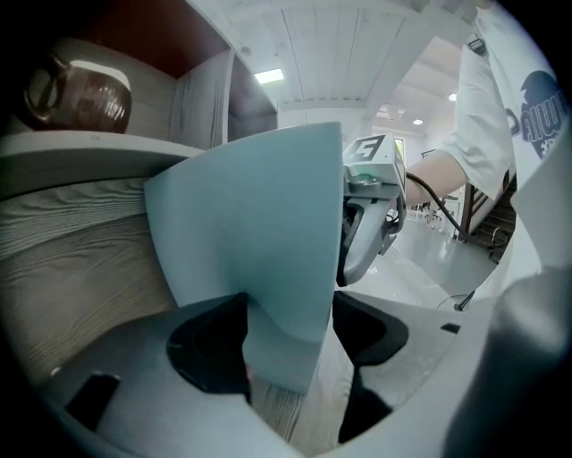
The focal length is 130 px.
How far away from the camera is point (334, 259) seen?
0.07 metres

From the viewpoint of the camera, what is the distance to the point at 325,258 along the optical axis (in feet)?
0.23

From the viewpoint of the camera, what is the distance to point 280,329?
84 mm

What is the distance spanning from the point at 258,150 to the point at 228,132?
1.247 feet

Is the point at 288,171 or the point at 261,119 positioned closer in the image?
the point at 288,171

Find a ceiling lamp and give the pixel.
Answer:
[269,76]

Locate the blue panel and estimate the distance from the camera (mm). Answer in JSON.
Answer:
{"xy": [255, 233], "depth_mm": 76}

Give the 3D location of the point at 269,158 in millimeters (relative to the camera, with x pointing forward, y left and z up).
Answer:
(66, 9, 36)

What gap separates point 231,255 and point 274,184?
5.2cm

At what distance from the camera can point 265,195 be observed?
70mm

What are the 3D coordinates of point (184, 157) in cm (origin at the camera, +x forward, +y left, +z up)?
(10.8, 10.3, 7.0)

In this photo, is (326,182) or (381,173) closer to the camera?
(326,182)

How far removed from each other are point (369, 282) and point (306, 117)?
146.92 inches

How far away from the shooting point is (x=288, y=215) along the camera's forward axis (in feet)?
0.23

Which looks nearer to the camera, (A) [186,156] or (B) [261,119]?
(A) [186,156]

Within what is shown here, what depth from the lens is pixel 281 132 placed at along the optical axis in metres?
0.06

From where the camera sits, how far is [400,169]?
0.12 meters

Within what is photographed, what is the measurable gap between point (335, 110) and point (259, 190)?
141.67 inches

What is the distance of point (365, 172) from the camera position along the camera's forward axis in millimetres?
142
